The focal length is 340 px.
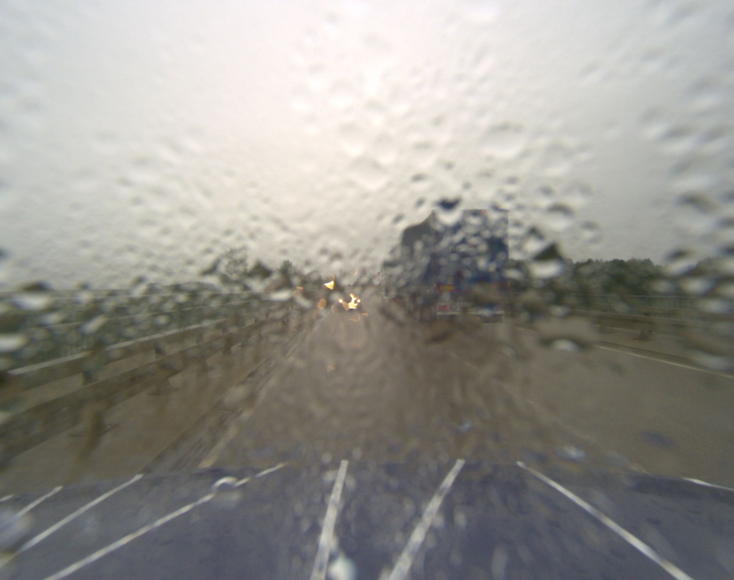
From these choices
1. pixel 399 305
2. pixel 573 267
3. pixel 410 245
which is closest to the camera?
pixel 573 267

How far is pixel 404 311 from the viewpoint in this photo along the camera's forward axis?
1779 cm

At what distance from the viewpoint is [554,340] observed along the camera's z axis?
10080 mm

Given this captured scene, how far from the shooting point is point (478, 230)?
10.4 meters

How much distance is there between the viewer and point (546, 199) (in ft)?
32.7

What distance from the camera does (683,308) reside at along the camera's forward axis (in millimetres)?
8745

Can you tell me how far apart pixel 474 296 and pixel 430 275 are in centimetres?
225

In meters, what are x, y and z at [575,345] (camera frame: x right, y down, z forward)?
(5.47, 1.46, 9.49)

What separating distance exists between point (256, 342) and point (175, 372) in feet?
17.3

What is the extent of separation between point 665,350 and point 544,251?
355 centimetres

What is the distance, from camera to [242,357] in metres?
7.80

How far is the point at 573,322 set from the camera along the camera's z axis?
432 inches

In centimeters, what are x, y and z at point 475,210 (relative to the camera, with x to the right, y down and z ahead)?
(318, -235, 1043)

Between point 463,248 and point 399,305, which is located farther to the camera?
point 399,305

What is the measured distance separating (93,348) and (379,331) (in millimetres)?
8649

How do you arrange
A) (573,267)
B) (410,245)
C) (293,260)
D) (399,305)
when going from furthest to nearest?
(293,260) → (399,305) → (410,245) → (573,267)

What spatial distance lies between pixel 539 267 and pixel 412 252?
5.96m

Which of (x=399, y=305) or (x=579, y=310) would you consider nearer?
(x=579, y=310)

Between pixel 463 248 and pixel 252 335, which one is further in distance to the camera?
pixel 463 248

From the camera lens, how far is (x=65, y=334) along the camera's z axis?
19.7ft

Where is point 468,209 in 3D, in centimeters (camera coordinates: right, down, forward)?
(297, -238, 1039)

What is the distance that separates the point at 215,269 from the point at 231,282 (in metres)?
2.35

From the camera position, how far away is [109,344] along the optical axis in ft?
23.4
